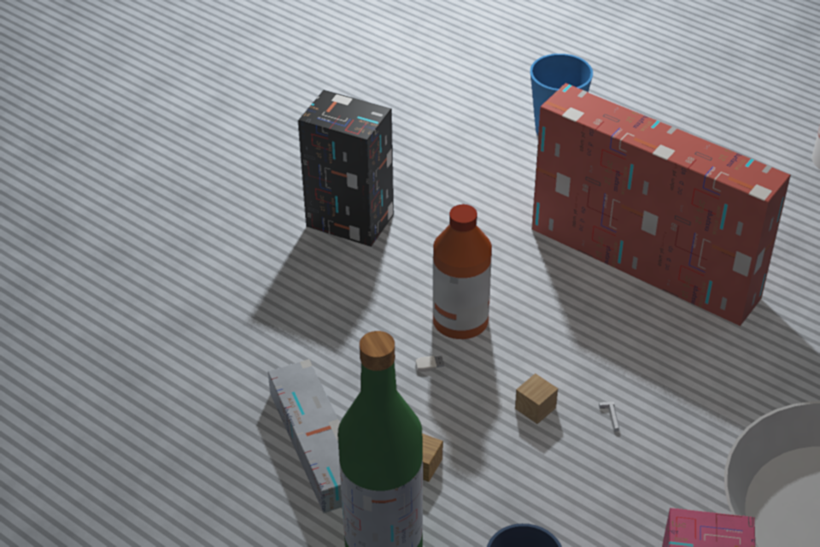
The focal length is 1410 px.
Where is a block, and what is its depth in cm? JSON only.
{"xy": [535, 398], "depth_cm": 148.4}
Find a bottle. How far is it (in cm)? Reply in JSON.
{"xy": [380, 455], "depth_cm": 122.3}
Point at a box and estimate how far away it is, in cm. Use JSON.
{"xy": [310, 428], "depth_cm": 145.0}
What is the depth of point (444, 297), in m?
1.551
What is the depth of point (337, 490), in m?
1.401
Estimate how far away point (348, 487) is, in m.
1.271
